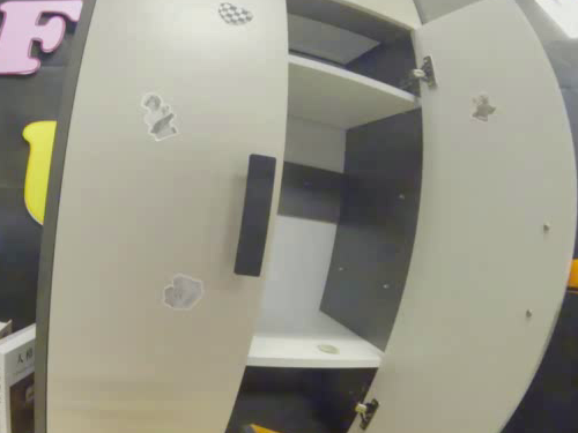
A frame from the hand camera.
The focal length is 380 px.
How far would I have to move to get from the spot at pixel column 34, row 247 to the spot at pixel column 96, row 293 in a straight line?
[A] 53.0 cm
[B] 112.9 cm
A
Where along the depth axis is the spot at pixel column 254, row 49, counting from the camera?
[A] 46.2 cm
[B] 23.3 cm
A
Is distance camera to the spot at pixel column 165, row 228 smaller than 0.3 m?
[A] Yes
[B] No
B
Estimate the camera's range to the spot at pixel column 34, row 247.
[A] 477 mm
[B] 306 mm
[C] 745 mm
C
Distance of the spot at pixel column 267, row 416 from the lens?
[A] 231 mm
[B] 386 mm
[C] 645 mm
C
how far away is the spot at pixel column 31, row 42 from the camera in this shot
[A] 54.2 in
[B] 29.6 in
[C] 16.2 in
B
